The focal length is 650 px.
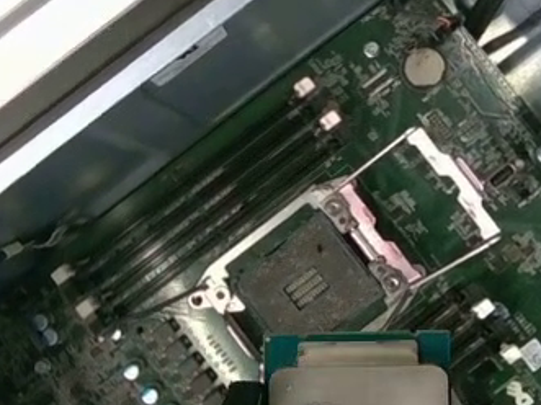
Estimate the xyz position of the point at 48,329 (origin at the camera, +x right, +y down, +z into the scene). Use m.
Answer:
(-0.110, 0.062, 0.335)

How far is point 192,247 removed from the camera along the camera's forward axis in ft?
1.08

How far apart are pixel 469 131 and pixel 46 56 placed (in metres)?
0.23

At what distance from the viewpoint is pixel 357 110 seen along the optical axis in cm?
32.3

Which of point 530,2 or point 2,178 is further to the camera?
point 530,2

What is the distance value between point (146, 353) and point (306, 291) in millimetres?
85

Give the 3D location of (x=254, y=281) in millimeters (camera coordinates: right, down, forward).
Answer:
(-8, 39, 324)

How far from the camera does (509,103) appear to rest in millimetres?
316

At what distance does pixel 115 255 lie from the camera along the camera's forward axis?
332 millimetres

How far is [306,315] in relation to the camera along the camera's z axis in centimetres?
32.2

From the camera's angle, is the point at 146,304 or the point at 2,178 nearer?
the point at 2,178

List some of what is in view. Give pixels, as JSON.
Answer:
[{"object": "cover", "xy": [455, 182]}]

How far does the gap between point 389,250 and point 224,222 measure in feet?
0.27

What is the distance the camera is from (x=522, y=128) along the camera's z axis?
31.5 centimetres

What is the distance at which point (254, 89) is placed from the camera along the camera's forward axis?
322 mm

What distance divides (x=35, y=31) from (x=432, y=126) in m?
0.22

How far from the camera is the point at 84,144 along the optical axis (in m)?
0.23

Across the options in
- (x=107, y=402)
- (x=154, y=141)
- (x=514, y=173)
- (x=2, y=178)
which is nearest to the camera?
(x=2, y=178)
